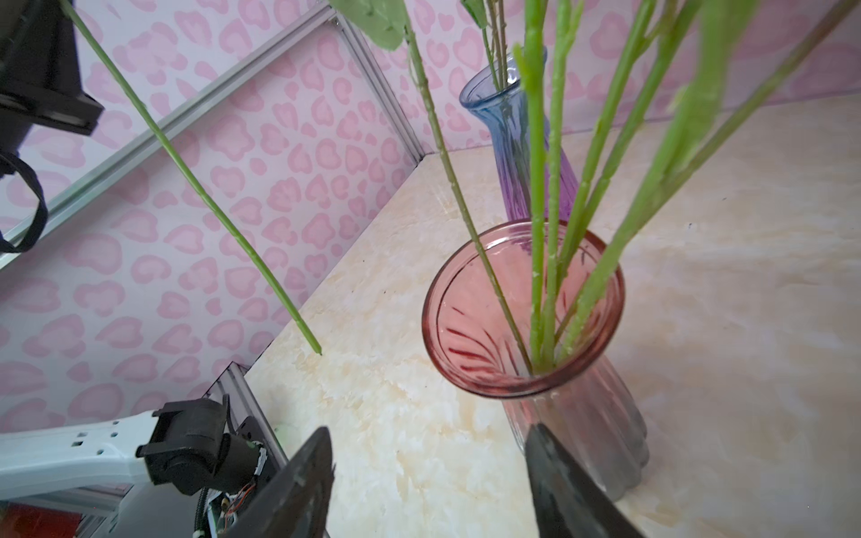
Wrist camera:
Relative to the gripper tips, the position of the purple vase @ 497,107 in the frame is higher.
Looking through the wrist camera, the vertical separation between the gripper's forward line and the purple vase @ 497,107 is 3 inches up.
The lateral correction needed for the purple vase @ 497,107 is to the right.
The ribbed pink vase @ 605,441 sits 7 inches from the gripper's fingertips.
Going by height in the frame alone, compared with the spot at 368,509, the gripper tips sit higher.
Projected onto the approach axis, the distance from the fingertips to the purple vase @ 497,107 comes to 12 inches.
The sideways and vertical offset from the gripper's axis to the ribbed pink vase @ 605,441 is 5 inches right and 4 inches down.
